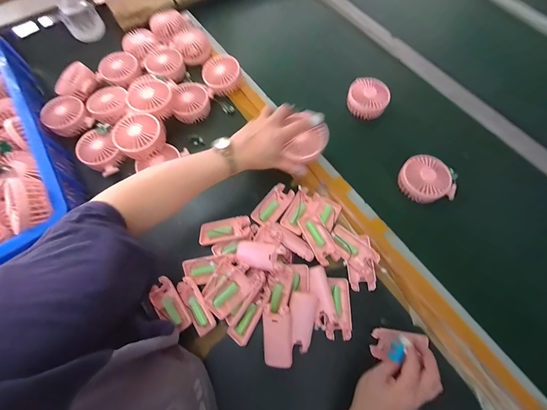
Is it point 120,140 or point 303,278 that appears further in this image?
point 120,140

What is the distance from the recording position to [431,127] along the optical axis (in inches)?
23.24

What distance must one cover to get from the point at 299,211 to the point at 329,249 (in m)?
0.092

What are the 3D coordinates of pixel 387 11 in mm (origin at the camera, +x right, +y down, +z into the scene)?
(473, -799, 1048)

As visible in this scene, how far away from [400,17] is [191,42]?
0.895 metres

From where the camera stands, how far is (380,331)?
0.398 m

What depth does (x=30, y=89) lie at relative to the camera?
1.864 ft

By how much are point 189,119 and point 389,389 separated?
0.596 m

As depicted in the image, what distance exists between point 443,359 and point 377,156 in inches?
18.34

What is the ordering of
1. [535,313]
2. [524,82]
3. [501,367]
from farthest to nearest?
1. [524,82]
2. [501,367]
3. [535,313]

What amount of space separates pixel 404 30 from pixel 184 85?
3.175 ft

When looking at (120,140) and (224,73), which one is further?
(224,73)

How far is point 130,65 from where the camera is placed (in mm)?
595

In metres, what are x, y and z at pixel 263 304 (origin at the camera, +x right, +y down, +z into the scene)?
(-0.016, 0.159, 0.408)

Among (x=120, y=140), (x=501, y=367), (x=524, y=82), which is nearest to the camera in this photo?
(x=501, y=367)

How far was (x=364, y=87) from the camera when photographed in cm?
56.1

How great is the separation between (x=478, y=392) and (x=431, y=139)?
479mm

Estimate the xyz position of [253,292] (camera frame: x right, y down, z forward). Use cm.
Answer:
(-3.1, 14.1, 40.8)

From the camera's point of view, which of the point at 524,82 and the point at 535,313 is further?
the point at 524,82

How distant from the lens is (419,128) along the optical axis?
0.612 metres

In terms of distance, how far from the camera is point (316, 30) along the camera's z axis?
0.772 m

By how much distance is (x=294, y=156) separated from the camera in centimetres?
44.3

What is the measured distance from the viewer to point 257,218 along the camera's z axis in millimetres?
489
